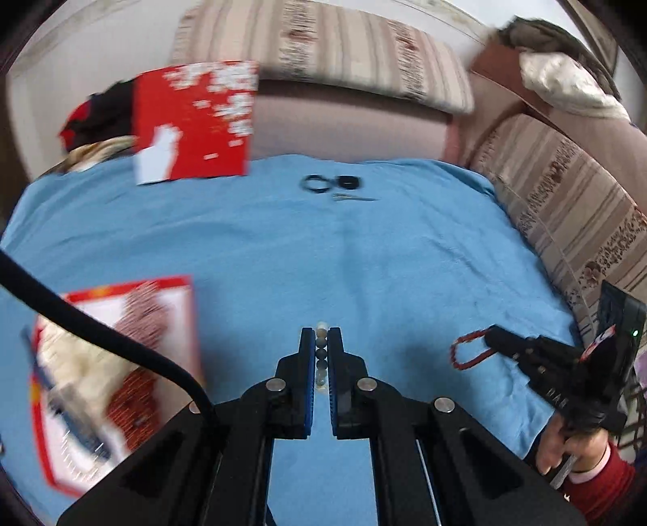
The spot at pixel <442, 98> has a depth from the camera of 17.4 inches.
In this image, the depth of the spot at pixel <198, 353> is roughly 9.3 inches.
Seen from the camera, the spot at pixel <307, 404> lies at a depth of 2.9 inches.
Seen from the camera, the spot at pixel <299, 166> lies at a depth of 19.4 inches.
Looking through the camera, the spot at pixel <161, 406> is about 7.2 inches away.
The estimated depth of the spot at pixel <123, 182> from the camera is 14.3 inches.
